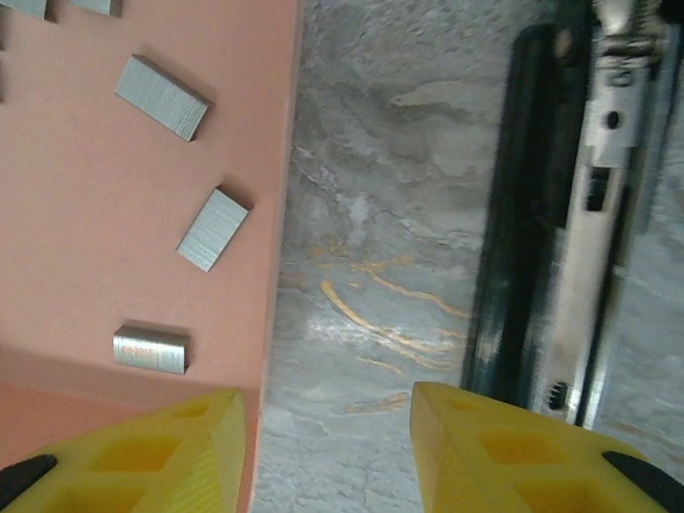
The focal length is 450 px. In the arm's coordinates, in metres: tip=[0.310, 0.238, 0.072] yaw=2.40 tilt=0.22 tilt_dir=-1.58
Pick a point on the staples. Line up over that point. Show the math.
Staples: pixel (214, 228)
Going straight down, the gripper lands at: (352, 297)
Gap right in the picture ≈ -0.042 m
Gap up in the picture ≈ 0.024 m
Picture right, in the arm's axes = (cos(yaw), sin(yaw)) = (cos(2.40), sin(2.40)) = (-0.737, 0.675)
Picture up, in the arm's axes = (-sin(yaw), cos(yaw)) = (-0.675, -0.737)
Move = gap right · picture right + gap up · picture up = -0.042 · (-0.737, 0.675) + 0.024 · (-0.675, -0.737) = (0.015, -0.046) m
Goal = tip + move = (0.310, 0.238) + (0.015, -0.046) = (0.325, 0.192) m
Distance to move = √(0.015² + (-0.046)²) = 0.048 m
Already lined up (within 0.02 m)? 0.048 ≥ 0.02, so no
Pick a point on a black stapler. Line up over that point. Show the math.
Black stapler: pixel (582, 190)
Going straight down, the gripper lands at: (352, 297)
Gap right in the picture ≈ 0.056 m
Gap up in the picture ≈ 0.040 m
Picture right, in the arm's axes = (cos(yaw), sin(yaw)) = (cos(2.40), sin(2.40)) = (-0.737, 0.675)
Picture up, in the arm's axes = (-sin(yaw), cos(yaw)) = (-0.675, -0.737)
Move = gap right · picture right + gap up · picture up = 0.056 · (-0.737, 0.675) + 0.040 · (-0.675, -0.737) = (-0.068, 0.008) m
Goal = tip + move = (0.310, 0.238) + (-0.068, 0.008) = (0.242, 0.246) m
Distance to move = √((-0.068)² + 0.008²) = 0.068 m
Already lined up (within 0.02 m)? 0.068 ≥ 0.02, so no
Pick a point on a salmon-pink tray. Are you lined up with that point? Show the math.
Salmon-pink tray: pixel (68, 272)
Going straight down, the gripper lands at: (352, 297)
Gap right in the picture ≈ -0.098 m
Gap up in the picture ≈ 0.006 m
Picture right, in the arm's axes = (cos(yaw), sin(yaw)) = (cos(2.40), sin(2.40)) = (-0.737, 0.675)
Picture up, in the arm's axes = (-sin(yaw), cos(yaw)) = (-0.675, -0.737)
Move = gap right · picture right + gap up · picture up = -0.098 · (-0.737, 0.675) + 0.006 · (-0.675, -0.737) = (0.068, -0.071) m
Goal = tip + move = (0.310, 0.238) + (0.068, -0.071) = (0.378, 0.167) m
Distance to move = √(0.068² + (-0.071)²) = 0.098 m
Lined up (within 0.02 m)? 0.098 ≥ 0.02, so no
